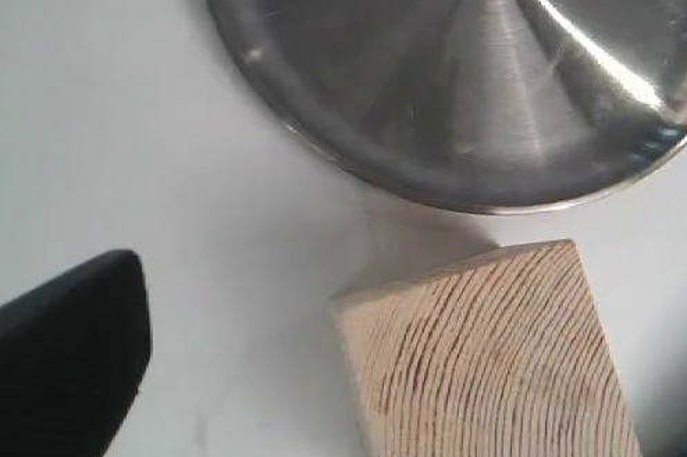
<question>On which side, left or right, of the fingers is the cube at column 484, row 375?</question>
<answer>right</answer>
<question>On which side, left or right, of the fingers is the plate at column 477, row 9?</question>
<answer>right</answer>
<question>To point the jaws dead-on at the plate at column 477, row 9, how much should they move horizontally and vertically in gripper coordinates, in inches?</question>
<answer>1.1 to the right; 0.9 up</answer>
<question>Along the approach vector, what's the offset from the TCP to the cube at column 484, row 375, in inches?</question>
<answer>2.8</answer>
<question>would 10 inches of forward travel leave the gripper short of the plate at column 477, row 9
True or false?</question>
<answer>False.</answer>
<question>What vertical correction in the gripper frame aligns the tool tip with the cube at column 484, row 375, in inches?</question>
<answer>2.6 down</answer>
